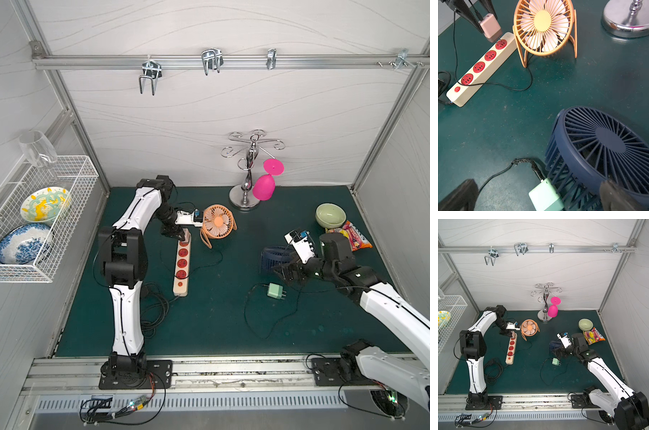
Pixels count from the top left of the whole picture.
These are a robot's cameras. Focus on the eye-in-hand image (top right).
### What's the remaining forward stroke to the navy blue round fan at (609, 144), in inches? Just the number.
2.6

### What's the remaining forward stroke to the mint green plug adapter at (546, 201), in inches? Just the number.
2.5

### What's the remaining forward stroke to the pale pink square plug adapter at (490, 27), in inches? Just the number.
11.6

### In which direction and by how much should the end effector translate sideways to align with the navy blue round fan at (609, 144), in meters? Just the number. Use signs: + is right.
+0.091

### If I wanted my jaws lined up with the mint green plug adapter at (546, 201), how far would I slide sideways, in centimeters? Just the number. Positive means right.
+1.6

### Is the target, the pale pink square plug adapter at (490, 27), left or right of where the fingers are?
left

